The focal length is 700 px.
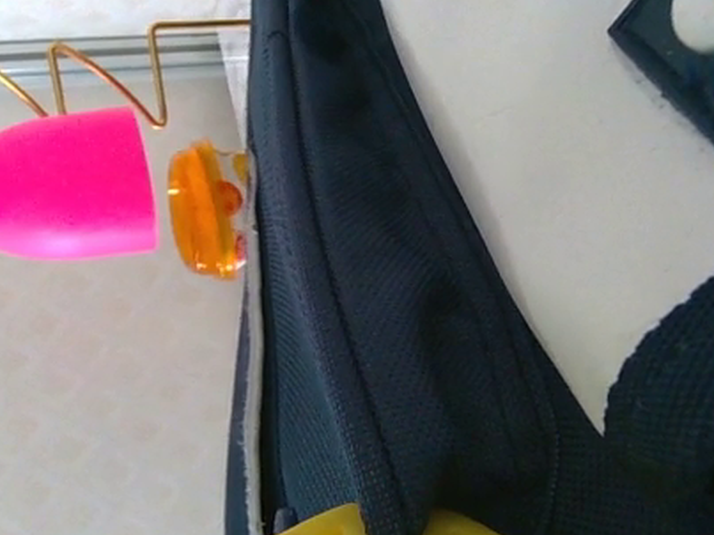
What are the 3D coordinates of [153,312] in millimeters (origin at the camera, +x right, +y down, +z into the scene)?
(-219, 49, 762)

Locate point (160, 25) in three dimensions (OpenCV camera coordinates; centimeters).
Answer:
(-12.5, -15.4, 45.0)

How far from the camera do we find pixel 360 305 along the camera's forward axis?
0.302 feet

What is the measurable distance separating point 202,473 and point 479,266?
2.312 feet

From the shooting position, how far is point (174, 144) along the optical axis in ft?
2.637

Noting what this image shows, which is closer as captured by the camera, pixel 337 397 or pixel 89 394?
pixel 337 397

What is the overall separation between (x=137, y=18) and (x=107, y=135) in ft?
1.395

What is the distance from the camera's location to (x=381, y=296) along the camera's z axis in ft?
0.308

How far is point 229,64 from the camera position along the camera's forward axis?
2.470ft

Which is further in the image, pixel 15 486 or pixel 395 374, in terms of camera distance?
pixel 15 486

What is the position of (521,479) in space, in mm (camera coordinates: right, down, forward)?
(20, 26, 85)

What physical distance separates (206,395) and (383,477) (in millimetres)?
717

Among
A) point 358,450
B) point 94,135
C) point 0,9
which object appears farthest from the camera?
point 0,9

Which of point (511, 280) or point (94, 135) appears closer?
point (511, 280)

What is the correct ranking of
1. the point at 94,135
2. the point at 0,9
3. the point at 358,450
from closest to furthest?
the point at 358,450 → the point at 94,135 → the point at 0,9

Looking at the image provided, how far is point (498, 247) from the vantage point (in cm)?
10.4

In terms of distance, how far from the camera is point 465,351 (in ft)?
0.310

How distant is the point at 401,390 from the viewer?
8.4 cm

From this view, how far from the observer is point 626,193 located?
8.5cm

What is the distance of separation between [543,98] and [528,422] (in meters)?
0.045

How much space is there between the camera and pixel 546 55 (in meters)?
0.098

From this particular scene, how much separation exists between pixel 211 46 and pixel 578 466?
0.808 m

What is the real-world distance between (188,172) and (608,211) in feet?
1.347
